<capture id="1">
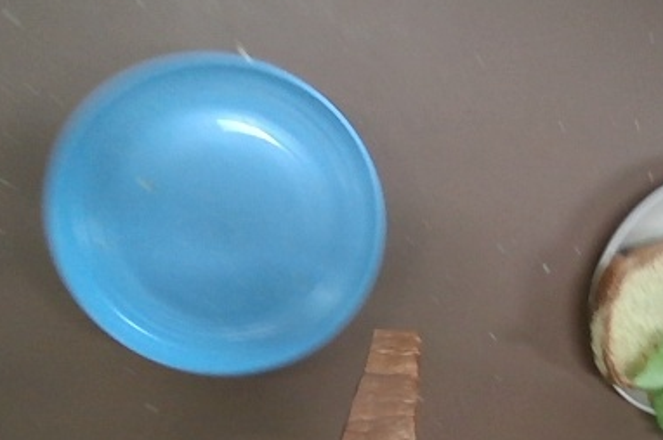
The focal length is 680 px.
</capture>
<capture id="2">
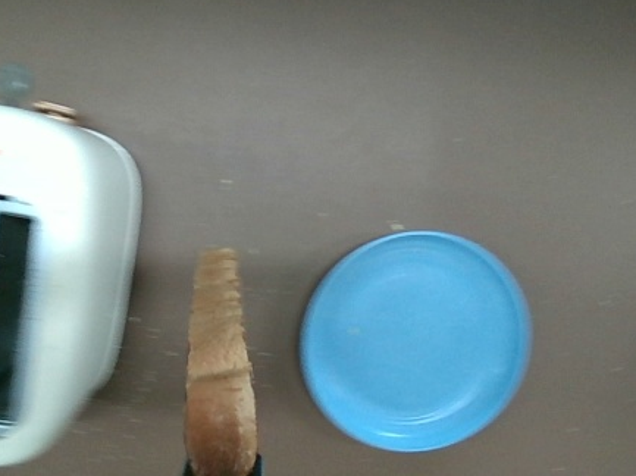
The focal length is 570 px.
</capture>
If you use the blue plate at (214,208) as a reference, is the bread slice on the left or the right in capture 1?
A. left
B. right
B
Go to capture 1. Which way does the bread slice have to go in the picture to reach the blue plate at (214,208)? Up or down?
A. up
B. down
A
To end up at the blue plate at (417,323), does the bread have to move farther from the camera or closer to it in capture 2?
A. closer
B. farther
B
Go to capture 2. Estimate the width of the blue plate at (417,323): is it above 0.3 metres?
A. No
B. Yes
A
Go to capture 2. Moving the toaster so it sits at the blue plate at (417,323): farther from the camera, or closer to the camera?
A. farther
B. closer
A
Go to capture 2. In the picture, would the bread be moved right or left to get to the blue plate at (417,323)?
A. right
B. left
A
